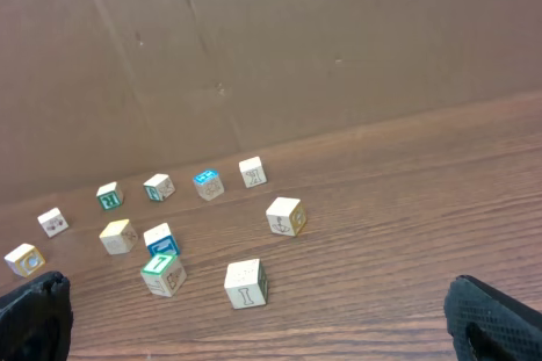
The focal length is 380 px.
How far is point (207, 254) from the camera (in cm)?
42.6
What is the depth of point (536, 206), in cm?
34.5
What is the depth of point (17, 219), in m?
0.678
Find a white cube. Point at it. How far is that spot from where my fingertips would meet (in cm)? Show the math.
Where the fingertips would meet: pixel (266, 293), depth: about 9.5 cm
White cube: pixel (245, 282), depth: about 32.5 cm
Ahead = object depth - fingertip depth = 32.5 - 9.5 = 23.0 cm
Right of the fingertips: about -1.9 cm
Down from the fingertips: about 7.5 cm
Distance = sqrt(ahead^2 + right^2 + down^2) = sqrt(23.0^2 + (-1.9)^2 + 7.5^2) = 24.3 cm
